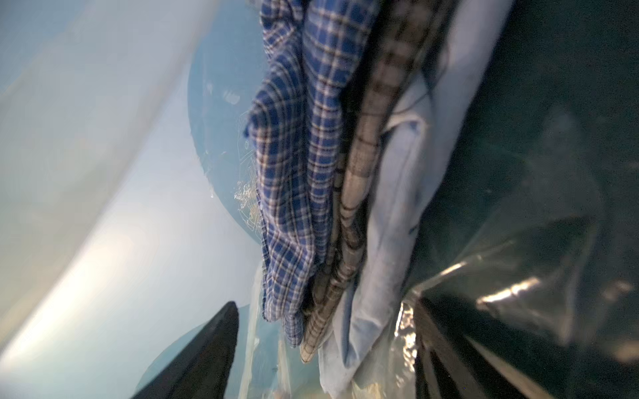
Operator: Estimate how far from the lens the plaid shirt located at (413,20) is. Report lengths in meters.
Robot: around 0.06 m
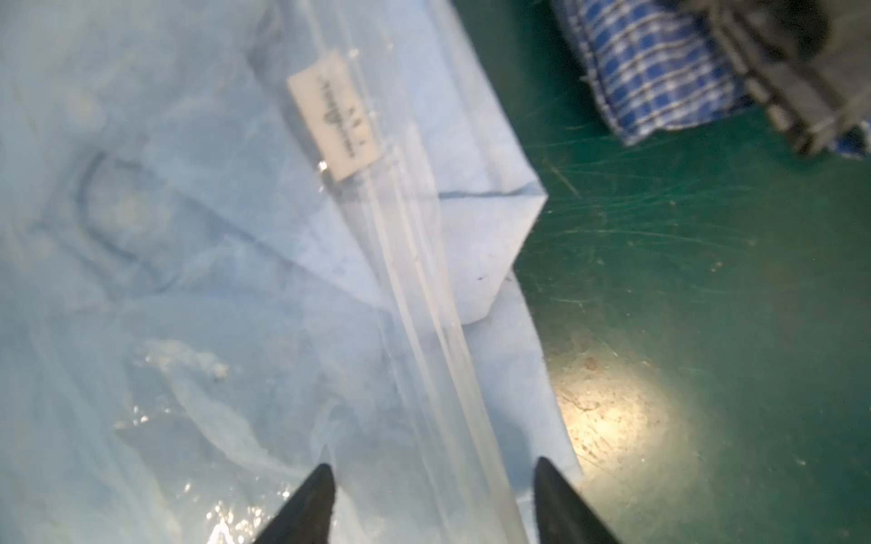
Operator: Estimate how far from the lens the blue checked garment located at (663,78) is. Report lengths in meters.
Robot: around 0.08 m
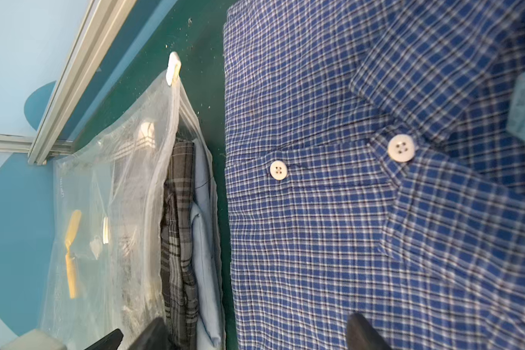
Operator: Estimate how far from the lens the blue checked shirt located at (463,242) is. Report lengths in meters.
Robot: around 0.12 m
